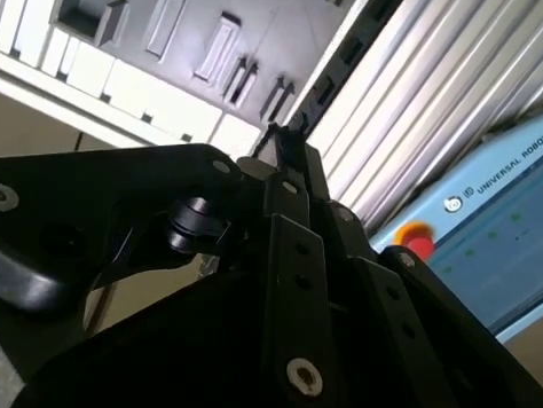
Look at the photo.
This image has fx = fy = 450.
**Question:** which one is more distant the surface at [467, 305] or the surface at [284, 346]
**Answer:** The surface at [467, 305].

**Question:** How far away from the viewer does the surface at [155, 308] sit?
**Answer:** About 8 cm.

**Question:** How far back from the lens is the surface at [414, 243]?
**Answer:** About 41 cm.

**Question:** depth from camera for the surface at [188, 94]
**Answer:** About 40 cm.

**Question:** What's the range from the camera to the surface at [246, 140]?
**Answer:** About 42 cm.

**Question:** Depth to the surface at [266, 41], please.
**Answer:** About 37 cm.

